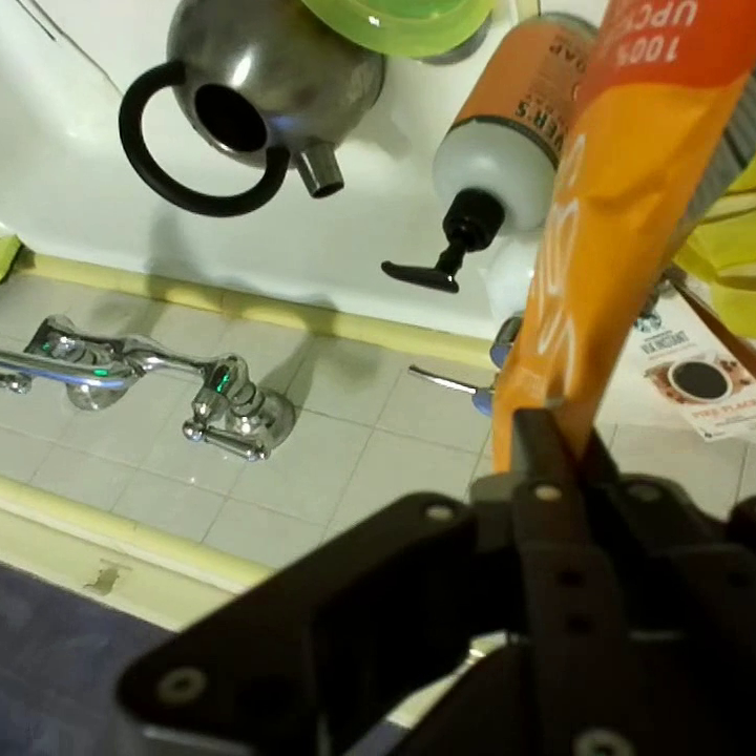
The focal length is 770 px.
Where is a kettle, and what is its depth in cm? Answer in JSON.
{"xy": [273, 80], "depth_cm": 64.9}
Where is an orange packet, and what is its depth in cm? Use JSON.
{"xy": [633, 182], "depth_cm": 14.5}
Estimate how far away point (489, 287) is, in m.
0.451
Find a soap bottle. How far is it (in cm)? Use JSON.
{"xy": [498, 155], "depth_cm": 37.9}
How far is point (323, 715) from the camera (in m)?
0.092
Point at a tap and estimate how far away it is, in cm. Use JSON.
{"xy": [240, 421], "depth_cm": 72.7}
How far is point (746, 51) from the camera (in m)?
0.137
